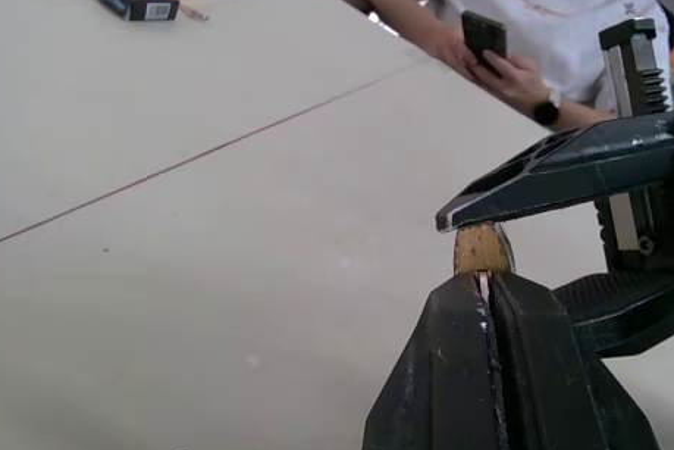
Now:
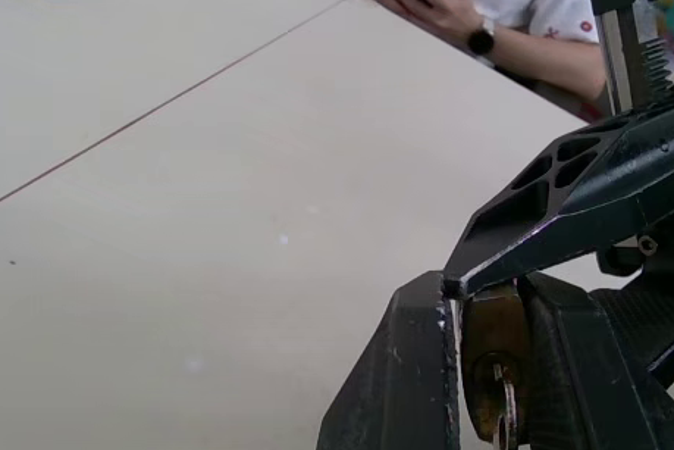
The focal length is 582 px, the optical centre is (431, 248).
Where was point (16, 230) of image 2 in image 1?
[113, 223]
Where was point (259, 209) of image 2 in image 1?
[325, 232]
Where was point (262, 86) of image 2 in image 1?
[338, 128]
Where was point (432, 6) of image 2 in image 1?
[501, 76]
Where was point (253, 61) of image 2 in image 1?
[332, 106]
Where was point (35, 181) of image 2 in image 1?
[133, 185]
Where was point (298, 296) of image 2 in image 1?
[355, 313]
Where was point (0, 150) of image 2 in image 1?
[108, 156]
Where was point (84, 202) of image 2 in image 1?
[172, 207]
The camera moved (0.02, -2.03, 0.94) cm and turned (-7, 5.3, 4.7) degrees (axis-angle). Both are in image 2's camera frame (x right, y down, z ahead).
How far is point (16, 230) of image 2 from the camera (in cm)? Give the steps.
Same point in image 1: (113, 223)
Lens distortion: too large to triangulate
Depth ≈ 21.8 cm
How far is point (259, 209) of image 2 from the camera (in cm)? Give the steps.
Same point in image 1: (325, 232)
Lens distortion: small
With the camera's turn undone = (325, 232) rotated by (7, -5.3, -4.7) degrees = (263, 170)
Disparity in y = 170 − 209 = -39 px
Pixels from centre = 170 − 248 = -78 px
Depth = (focal length × move down − pixels from centre × move ahead) ÷ disparity = (582 × (-2.03) − (-78) × 0.94) ÷ (-39) = (-1181.46 − (-73.32)) ÷ (-39) = -1108.14 ÷ (-39) = 28.4 cm
